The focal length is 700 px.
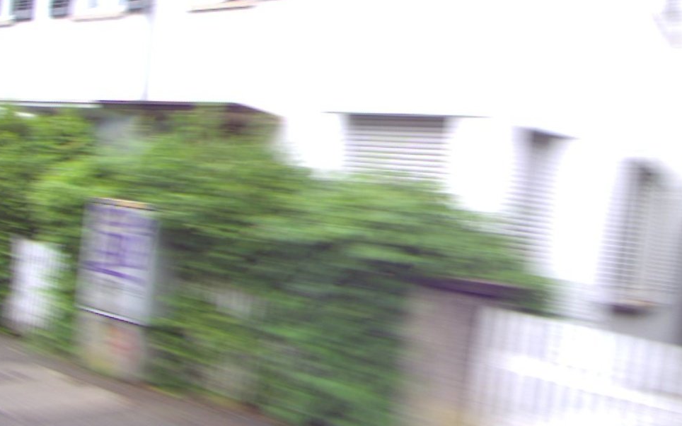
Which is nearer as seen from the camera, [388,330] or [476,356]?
[476,356]

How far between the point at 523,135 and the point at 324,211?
7.93 ft

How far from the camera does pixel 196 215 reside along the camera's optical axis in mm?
5825

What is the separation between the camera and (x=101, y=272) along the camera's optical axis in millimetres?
6409

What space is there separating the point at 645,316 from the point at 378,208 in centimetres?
444

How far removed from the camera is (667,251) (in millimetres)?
8083

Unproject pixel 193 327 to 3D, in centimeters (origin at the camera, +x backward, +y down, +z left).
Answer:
(-591, 91, 117)

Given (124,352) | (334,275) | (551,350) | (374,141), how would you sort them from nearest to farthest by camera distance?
(551,350), (334,275), (124,352), (374,141)

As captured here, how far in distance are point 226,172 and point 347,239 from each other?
156cm

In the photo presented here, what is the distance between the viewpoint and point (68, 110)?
1032cm

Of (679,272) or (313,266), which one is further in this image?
(679,272)

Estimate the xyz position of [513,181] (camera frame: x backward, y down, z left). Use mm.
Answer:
(-6441, -285, -1624)

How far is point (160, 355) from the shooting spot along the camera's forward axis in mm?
6193

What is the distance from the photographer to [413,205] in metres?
4.97

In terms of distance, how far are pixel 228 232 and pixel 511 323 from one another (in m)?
2.42

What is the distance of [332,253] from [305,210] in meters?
0.42

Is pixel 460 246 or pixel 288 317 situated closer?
pixel 460 246

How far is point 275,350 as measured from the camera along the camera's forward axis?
553 cm

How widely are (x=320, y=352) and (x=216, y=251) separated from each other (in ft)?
4.48

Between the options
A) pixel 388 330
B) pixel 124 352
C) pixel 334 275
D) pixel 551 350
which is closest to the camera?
pixel 551 350

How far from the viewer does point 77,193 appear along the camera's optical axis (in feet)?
22.5

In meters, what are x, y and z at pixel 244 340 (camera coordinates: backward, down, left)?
(-5.59, 0.96, 0.73)

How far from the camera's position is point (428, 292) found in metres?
4.59
